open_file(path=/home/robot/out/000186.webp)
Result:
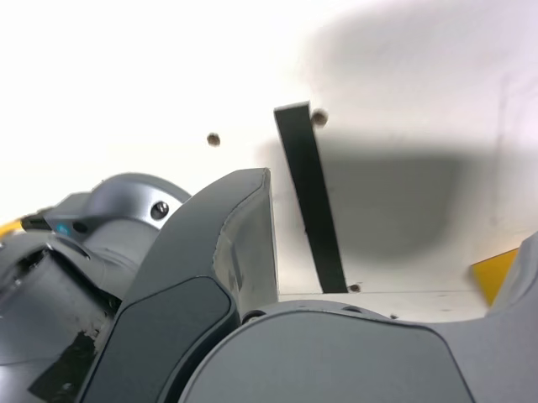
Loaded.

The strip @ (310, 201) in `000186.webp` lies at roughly 21.0 centimeters from the camera.
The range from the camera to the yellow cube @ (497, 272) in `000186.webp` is 20.8 centimeters.
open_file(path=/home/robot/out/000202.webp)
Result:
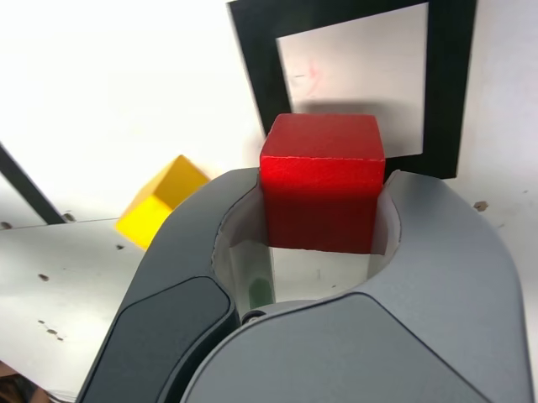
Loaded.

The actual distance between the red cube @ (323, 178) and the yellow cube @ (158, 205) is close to 9.5 centimeters.
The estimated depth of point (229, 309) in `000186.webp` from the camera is 6.7 centimeters.
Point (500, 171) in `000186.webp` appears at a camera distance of 17.5 centimeters.
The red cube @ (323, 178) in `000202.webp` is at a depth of 10.4 centimeters.
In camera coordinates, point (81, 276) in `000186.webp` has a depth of 15.9 centimeters.
